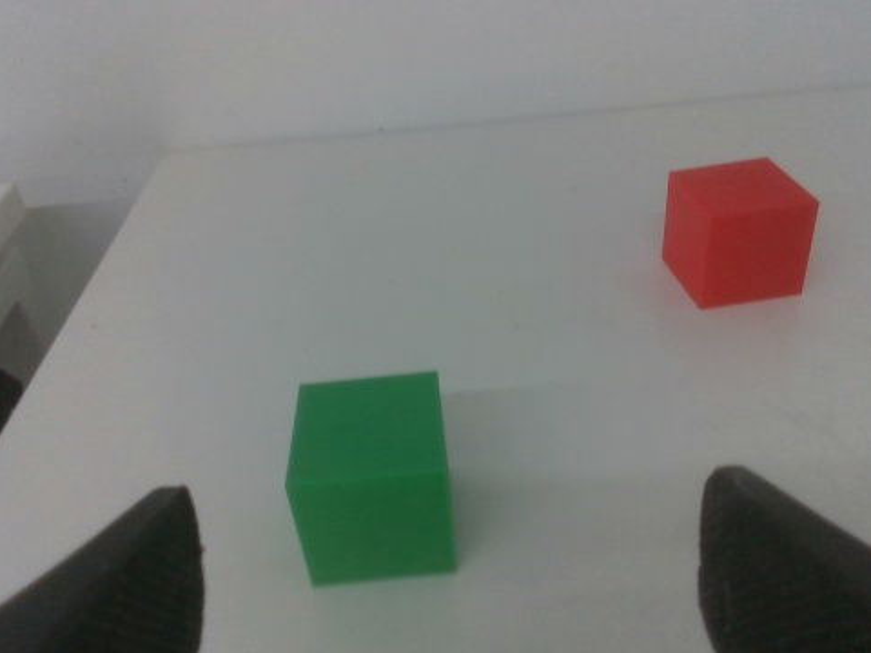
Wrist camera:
gripper pushed 10 cm where it points... still short of the red cube at (741, 209)? Answer in JSON.
=> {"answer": true}
gripper pushed 8 cm where it points... still short of the green cube at (369, 497)? Answer in JSON.
=> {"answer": true}
sideways move needed to align with the red cube at (741, 209)? (in cm) Answer in JSON. Use signs: + is right.
=> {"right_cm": 13.5}
If the jaws kept going straight ahead, would they pass within 4 cm of the green cube at (369, 497)? Answer in JSON.
=> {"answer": false}
